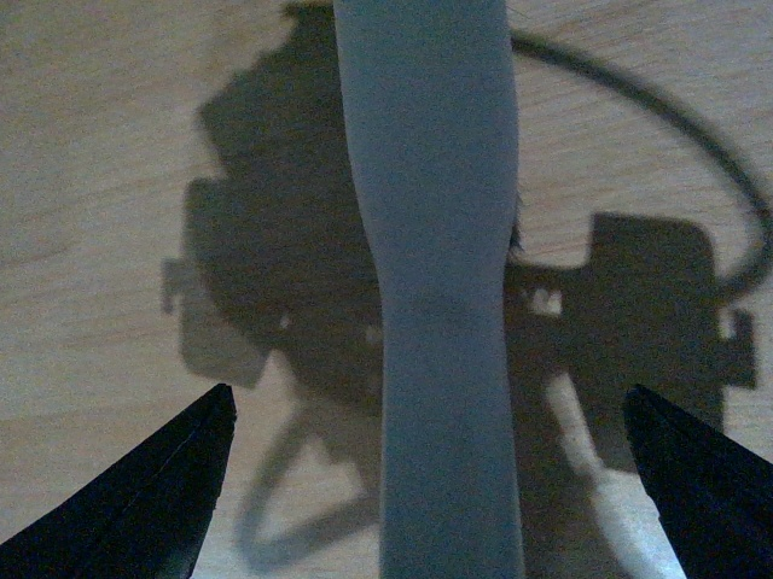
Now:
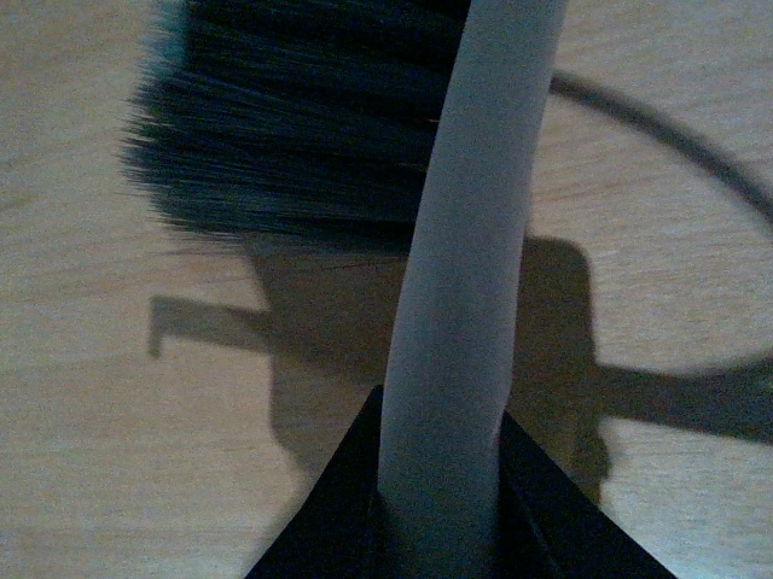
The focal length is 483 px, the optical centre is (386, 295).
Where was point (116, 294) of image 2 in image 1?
[159, 340]
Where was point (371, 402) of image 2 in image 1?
on the gripper
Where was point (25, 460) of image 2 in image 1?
hidden
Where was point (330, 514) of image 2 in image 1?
on the gripper
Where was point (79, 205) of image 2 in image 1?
[115, 253]
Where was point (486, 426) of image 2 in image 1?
on the gripper
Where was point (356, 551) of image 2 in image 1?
on the gripper
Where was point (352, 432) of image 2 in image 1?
on the gripper
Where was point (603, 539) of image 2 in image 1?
on the gripper
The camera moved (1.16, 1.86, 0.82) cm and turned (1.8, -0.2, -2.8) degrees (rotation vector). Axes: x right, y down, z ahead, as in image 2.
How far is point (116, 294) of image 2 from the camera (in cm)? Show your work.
Match in image 1: (159, 340)
Lens distortion: small
Corrected for the turn = (159, 340) rotated by (-1.8, 0.2, 2.8) degrees = (158, 344)
Disparity in y = 344 − 294 = 50 px
Pixels from centre = 344 − 295 = 49 px
Depth = (focal length × move down − pixels from centre × move ahead) / disparity = (483 × 1.86 − 49 × 0.82) / 50 = (898.38 − 40.18) / 50 = 858.2 / 50 = 17.2 cm
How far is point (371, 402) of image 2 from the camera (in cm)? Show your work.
Match in image 1: it moves with the camera, so can't triangulate
Depth by eye ≈ 9.3 cm
